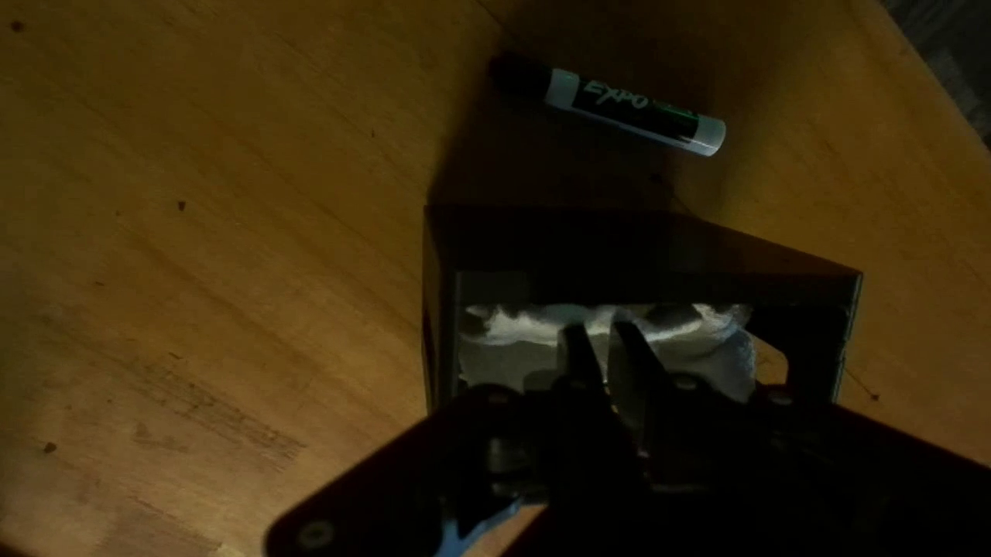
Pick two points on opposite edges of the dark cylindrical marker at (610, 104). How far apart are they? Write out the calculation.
True size ≈ 12.0 cm
Opposite edges: (490, 66), (722, 141)
Apparent size = √((722 - 490)² + (141 - 66)²) = 244 px
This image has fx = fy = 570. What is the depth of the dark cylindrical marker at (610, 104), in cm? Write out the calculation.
Depth = focal length · true size / apparent size = 570 · 12.0 / 244 = 28.0 cm
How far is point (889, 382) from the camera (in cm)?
36.3
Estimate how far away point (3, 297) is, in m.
0.265
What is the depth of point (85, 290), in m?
0.270
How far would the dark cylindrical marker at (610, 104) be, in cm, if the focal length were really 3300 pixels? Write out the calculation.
Depth = focal length · true size / apparent size = 3300 · 12.0 / 244 = 162.3 cm
